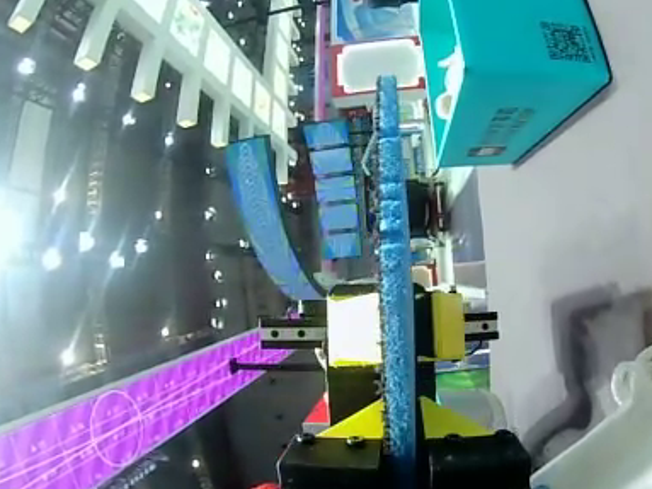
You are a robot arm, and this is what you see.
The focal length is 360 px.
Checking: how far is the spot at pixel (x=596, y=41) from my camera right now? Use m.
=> 0.216 m
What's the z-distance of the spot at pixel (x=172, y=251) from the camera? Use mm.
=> 5940 mm
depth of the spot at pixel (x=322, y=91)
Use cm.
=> 790.4 cm
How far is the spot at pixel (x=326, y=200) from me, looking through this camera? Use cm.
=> 748.8 cm
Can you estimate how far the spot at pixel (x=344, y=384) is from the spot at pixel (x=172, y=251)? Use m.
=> 6.356 m
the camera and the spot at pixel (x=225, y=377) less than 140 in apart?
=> no
